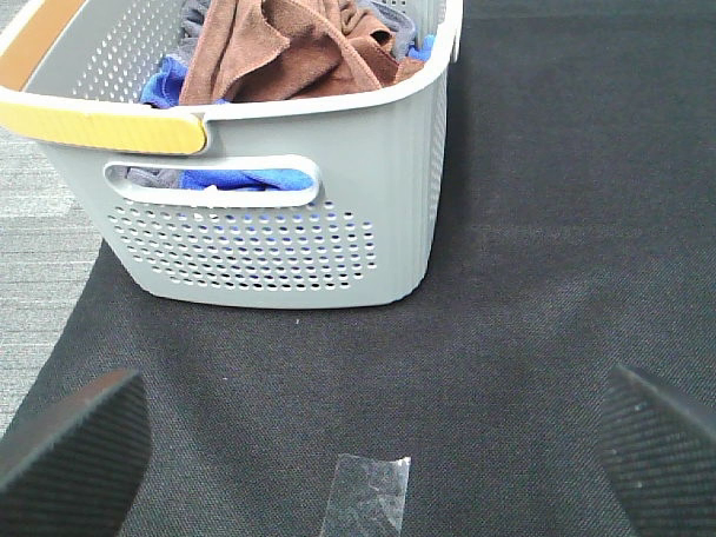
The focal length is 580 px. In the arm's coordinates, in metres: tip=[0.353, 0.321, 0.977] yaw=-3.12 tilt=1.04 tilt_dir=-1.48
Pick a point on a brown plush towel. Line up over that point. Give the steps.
Brown plush towel: at (289, 47)
Where the gripper would land: below the image
Gap right in the image ≈ -0.077 m
Gap up in the image ≈ 0.358 m
Image right, in the arm's axes = (cos(yaw), sin(yaw)) = (cos(-3.12), sin(-3.12)) = (-1.000, -0.022)
Image up, in the arm's axes = (-sin(yaw), cos(yaw)) = (0.022, -1.000)
Move = gap right * image right + gap up * image up = -0.077 * (-1.000, -0.022) + 0.358 * (0.022, -1.000) = (0.085, -0.356) m
Target = tip + move = (0.353, 0.321) + (0.085, -0.356) = (0.438, -0.035) m
Distance to move = sqrt(0.085^2 + (-0.356)^2) = 0.366 m
Already lined up (within 0.02 m)? 0.366 >= 0.02, so no
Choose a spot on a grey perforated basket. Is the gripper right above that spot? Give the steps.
Grey perforated basket: at (271, 243)
Where the gripper would land: below the image
Gap right in the image ≈ -0.078 m
Gap up in the image ≈ 0.183 m
Image right, in the arm's axes = (cos(yaw), sin(yaw)) = (cos(-3.12), sin(-3.12)) = (-1.000, -0.022)
Image up, in the arm's axes = (-sin(yaw), cos(yaw)) = (0.022, -1.000)
Move = gap right * image right + gap up * image up = -0.078 * (-1.000, -0.022) + 0.183 * (0.022, -1.000) = (0.082, -0.181) m
Target = tip + move = (0.353, 0.321) + (0.082, -0.181) = (0.435, 0.140) m
Distance to move = sqrt(0.082^2 + (-0.181)^2) = 0.199 m
Lined up (within 0.02 m)? 0.199 >= 0.02, so no
